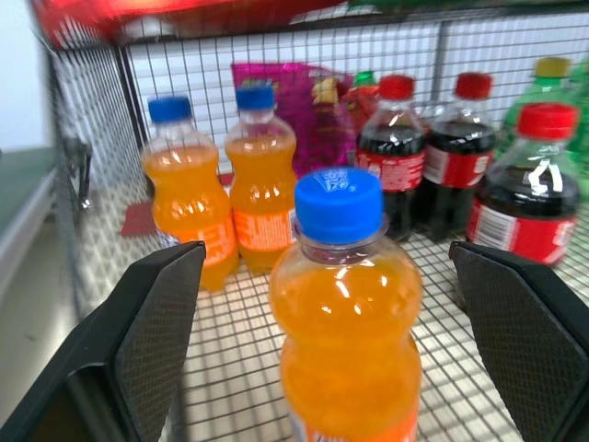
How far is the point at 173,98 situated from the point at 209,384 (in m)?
0.195

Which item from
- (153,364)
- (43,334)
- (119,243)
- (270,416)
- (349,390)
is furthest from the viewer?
(119,243)

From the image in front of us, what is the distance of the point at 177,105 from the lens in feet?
0.830

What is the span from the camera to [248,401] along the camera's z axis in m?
0.226

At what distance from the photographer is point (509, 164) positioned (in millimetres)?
222

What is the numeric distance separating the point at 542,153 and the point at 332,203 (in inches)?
6.94

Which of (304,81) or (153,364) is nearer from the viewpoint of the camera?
(153,364)

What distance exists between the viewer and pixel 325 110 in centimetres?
40.0

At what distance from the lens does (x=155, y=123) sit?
25.8 cm

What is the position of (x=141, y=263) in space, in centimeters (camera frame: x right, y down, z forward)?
(-3.3, 0.9, 7.8)

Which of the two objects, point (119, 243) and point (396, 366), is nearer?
point (396, 366)

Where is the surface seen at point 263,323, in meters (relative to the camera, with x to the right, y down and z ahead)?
(-0.023, 0.079, 0.281)

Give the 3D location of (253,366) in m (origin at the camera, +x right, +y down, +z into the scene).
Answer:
(-0.028, 0.098, 0.248)

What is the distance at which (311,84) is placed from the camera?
0.404 meters

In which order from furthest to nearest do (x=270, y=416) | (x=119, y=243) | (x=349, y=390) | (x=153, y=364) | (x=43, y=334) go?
(x=119, y=243) > (x=43, y=334) > (x=270, y=416) > (x=349, y=390) > (x=153, y=364)

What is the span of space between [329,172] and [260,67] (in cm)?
34.0

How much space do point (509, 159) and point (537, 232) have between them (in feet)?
0.155

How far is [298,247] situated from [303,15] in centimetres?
8.2

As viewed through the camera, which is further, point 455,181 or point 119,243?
point 119,243

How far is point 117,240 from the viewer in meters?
0.389

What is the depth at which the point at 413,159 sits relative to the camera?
304 millimetres

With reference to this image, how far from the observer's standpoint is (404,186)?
0.311 m

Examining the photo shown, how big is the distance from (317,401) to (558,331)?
0.093 m
